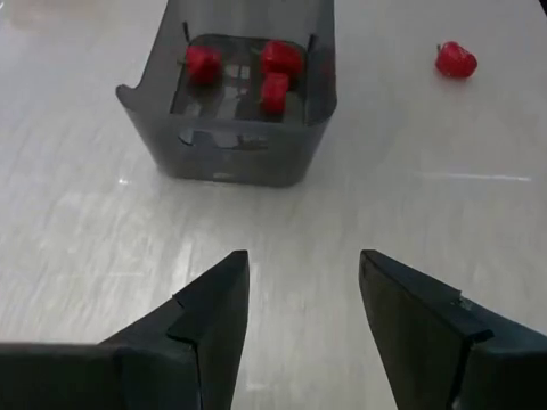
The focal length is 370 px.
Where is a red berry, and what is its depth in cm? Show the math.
Location: (456, 63)
Edges: (438, 50), (471, 74)
Apparent size = √((471 - 438)² + (74 - 50)²) = 41 px
Physical size ≈ 4.0 cm
Distance = focal length × physical size / apparent size = 370 × 4.0 / 41 = 36.1 cm
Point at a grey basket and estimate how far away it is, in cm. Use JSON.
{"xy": [213, 141], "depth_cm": 24.0}
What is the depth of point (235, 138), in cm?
23.4
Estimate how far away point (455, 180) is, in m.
0.31
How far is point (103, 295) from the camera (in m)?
0.25
